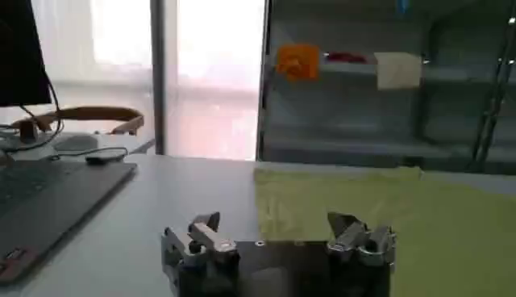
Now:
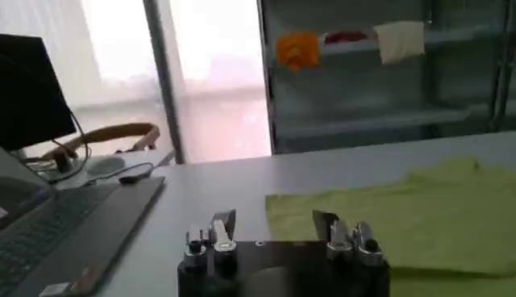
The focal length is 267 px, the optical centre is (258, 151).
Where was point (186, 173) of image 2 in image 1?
[163, 165]
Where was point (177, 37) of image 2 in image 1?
[179, 29]
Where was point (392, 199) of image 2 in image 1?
[374, 223]
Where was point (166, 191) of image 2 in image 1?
[136, 179]
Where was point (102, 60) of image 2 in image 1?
[97, 38]
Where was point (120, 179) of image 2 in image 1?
[87, 159]
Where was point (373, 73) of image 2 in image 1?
[367, 98]
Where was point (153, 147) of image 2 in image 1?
[134, 134]
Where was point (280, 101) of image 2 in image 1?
[272, 110]
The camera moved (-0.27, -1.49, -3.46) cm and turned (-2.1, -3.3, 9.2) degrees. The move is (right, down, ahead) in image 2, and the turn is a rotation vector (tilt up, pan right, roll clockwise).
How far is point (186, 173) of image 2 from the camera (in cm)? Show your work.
Same point in image 1: (163, 165)
Lens distortion: small
Corrected for the turn = (163, 165) rotated by (2.1, 3.3, -9.2) degrees = (183, 169)
Parallax in y = 169 - 173 = -4 px, too small to triangulate
Estimated depth: about 67.6 cm
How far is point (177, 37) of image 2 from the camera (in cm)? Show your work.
Same point in image 1: (179, 29)
Lens distortion: small
Corrected for the turn = (179, 29) rotated by (2.1, 3.3, -9.2) degrees = (175, 32)
Parallax in y = 32 - 37 = -5 px, too small to triangulate
Estimated depth: about 172.2 cm
